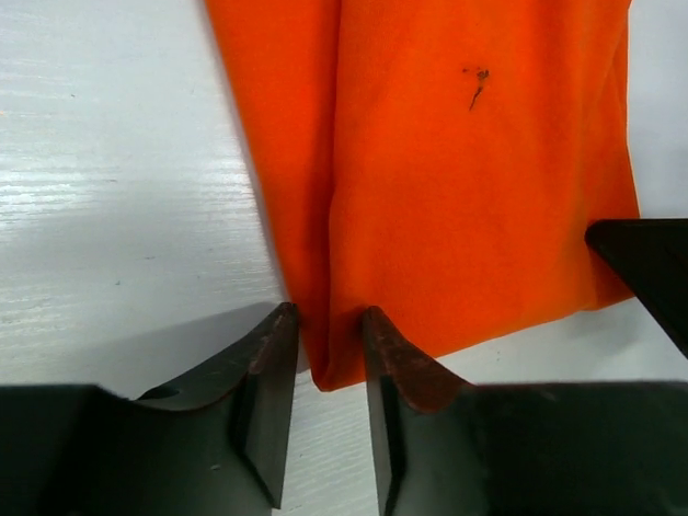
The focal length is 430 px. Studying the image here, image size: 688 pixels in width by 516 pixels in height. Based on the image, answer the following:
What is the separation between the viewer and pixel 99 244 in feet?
0.410

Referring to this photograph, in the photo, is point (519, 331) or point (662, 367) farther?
point (662, 367)

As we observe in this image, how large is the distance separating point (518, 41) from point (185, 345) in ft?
0.598

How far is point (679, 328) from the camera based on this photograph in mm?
173

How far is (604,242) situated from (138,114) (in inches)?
7.95

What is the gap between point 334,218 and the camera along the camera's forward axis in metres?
0.146

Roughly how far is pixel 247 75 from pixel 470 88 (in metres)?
0.090

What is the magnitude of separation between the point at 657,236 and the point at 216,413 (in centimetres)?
20.3

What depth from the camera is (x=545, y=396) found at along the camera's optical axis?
1.33 inches

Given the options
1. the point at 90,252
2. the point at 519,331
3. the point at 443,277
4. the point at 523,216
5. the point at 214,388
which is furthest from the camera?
the point at 519,331

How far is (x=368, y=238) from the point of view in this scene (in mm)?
151

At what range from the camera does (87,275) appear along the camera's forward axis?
0.407ft

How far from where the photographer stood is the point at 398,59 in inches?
6.02

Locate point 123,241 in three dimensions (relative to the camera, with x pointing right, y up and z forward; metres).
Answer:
(-0.066, 0.005, 0.128)

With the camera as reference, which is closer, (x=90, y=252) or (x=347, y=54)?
(x=90, y=252)

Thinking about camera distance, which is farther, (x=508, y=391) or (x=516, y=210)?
(x=516, y=210)

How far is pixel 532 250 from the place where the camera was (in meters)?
0.190

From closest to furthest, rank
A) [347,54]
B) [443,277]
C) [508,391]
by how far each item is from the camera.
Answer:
[508,391]
[347,54]
[443,277]

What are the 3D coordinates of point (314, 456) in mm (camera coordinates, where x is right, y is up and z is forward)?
(-11, -75, 161)

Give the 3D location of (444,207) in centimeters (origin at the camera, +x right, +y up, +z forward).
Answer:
(3.9, 2.0, 16.9)

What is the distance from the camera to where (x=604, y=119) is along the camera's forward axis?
218mm

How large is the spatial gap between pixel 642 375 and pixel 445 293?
188mm
